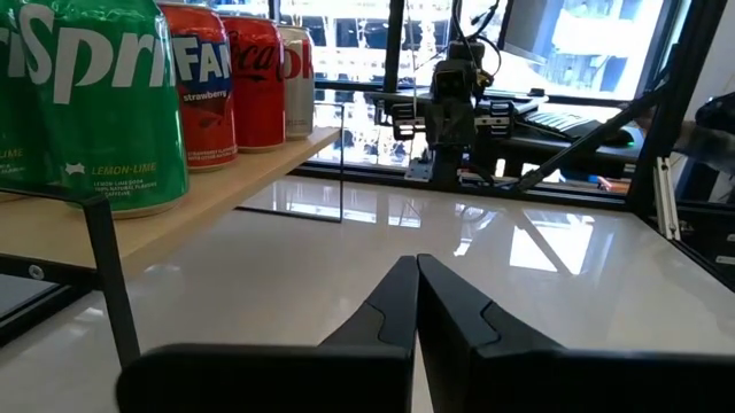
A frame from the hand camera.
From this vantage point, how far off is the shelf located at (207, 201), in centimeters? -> around 25.2 cm
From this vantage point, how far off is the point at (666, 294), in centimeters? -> around 44.3 cm
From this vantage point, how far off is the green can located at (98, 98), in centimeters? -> around 18.5 cm
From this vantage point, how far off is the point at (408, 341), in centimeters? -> around 6.1 cm
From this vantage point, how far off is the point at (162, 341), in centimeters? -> around 33.1 cm
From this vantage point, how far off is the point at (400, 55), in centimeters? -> around 118.4 cm
